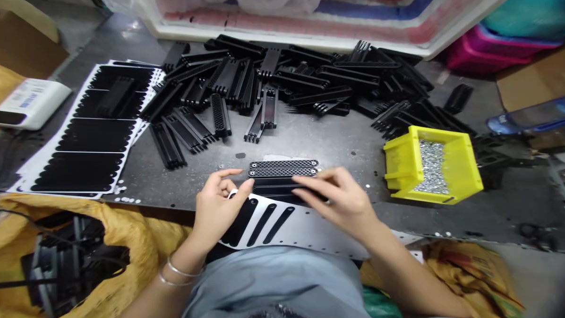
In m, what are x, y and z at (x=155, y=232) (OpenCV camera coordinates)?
(-0.296, 0.227, 0.320)

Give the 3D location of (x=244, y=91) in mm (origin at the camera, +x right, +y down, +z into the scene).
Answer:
(-85, -197, 334)

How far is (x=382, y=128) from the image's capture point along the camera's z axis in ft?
1.292

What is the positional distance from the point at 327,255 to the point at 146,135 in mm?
519

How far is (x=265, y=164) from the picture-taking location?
284mm

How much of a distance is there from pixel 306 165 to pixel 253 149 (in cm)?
12.4

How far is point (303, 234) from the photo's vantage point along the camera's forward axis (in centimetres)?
32.1

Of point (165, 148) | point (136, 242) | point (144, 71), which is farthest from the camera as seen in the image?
point (144, 71)

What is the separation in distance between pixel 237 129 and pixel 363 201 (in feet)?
0.975

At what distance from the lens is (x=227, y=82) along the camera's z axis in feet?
1.095

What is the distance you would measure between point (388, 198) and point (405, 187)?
59 millimetres

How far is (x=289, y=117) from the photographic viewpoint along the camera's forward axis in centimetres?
37.3

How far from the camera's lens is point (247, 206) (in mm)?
246

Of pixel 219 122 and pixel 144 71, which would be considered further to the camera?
pixel 144 71

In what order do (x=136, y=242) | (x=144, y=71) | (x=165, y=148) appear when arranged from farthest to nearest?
1. (x=144, y=71)
2. (x=165, y=148)
3. (x=136, y=242)

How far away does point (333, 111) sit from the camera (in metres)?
0.386

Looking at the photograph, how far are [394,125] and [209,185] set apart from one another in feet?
1.468

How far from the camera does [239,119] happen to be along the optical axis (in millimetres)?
352

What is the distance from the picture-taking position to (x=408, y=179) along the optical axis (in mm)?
292

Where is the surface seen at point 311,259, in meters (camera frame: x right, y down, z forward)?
(0.057, 0.266, 0.302)

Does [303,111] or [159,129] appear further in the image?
[303,111]

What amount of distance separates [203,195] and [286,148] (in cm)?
20.8

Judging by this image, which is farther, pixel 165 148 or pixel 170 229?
pixel 170 229
